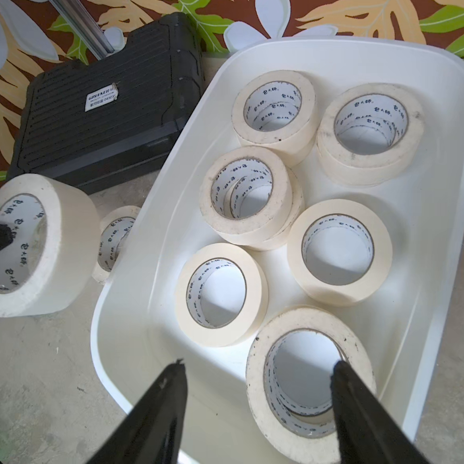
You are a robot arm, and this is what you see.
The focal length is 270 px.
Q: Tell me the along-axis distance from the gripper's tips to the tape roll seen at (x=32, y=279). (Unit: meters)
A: Around 0.11 m
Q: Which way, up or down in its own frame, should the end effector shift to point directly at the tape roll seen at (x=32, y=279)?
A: Down
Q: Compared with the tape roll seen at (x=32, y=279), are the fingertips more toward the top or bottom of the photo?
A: Bottom
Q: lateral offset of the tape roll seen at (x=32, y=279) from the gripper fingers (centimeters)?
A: Left: 18 cm
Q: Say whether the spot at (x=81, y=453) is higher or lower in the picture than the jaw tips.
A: Lower
